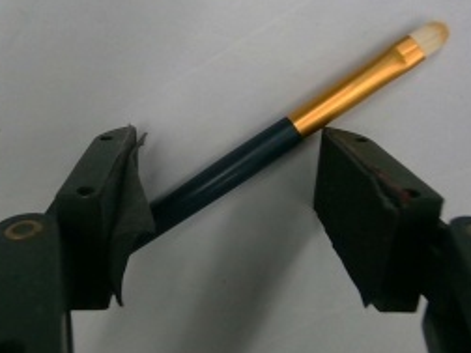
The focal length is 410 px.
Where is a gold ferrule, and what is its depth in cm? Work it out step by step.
Position in the image: (397, 60)
Endpoints: (295, 127), (418, 45)
Size in pixels = √((418 − 295)² + (127 − 45)²) = 148 px
Physical size ≈ 3.5 cm
Distance = focal length × physical size / size in pixels = 410 × 3.5 / 148 = 9.7 cm
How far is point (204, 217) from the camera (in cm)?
10.9
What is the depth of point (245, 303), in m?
0.112
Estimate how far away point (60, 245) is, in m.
0.063
